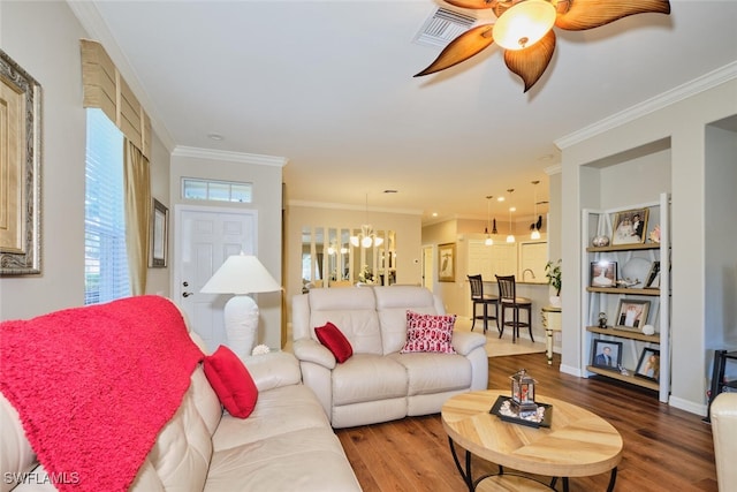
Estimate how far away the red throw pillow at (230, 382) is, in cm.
178.0
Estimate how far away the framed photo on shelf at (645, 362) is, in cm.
325.2
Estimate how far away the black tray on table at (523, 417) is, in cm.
167.9
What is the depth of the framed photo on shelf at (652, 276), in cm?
328.9
